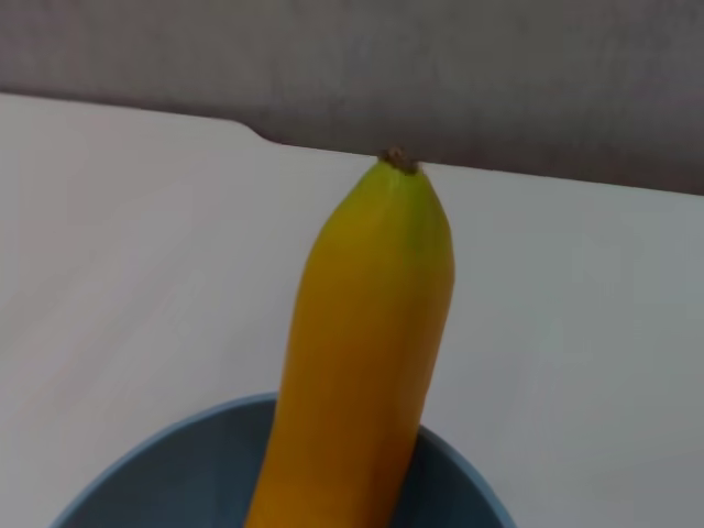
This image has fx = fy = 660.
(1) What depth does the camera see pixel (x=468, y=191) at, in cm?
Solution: 46.2
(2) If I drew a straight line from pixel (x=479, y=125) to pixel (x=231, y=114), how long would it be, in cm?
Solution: 21.5
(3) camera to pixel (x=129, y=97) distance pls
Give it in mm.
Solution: 602
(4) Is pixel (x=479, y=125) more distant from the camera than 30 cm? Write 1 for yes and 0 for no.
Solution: 1
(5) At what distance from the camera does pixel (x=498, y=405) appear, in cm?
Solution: 32.4
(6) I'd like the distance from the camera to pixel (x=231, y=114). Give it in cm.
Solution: 57.0
